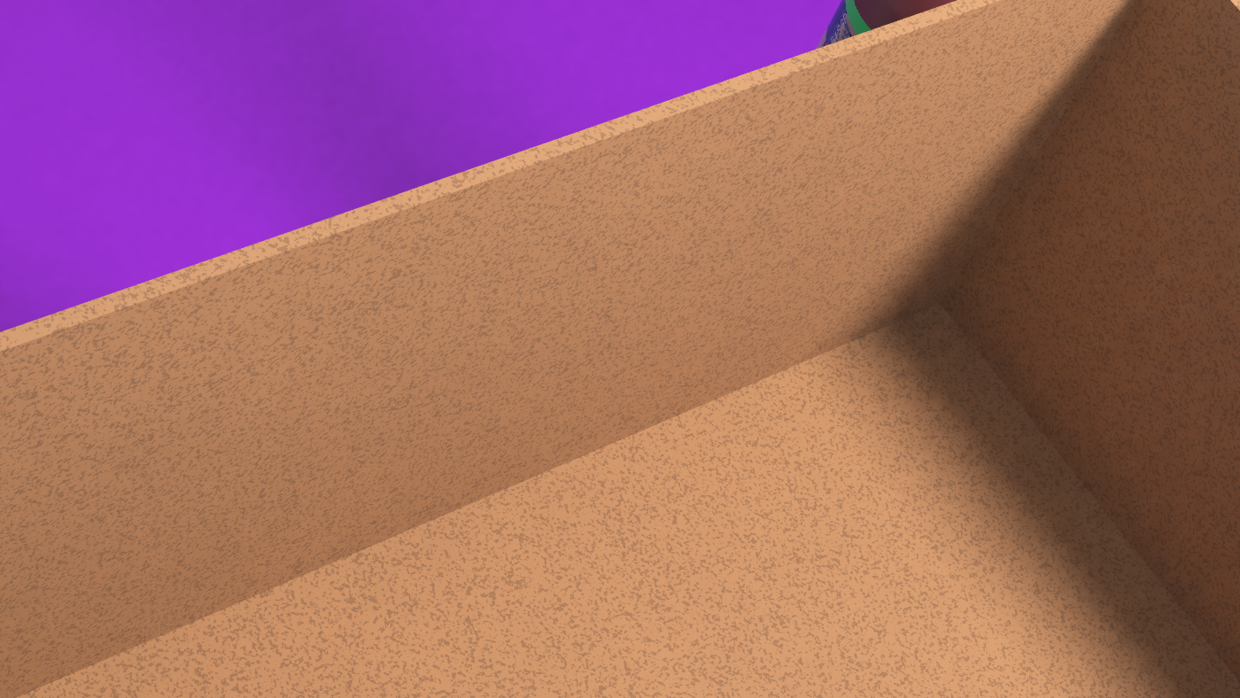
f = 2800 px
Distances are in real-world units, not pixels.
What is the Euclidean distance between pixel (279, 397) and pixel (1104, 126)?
35.2 centimetres

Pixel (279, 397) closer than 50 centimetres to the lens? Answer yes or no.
No.

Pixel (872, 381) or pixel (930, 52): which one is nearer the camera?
Pixel (930, 52) sits closer.

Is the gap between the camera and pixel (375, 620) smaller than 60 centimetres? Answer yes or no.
No.

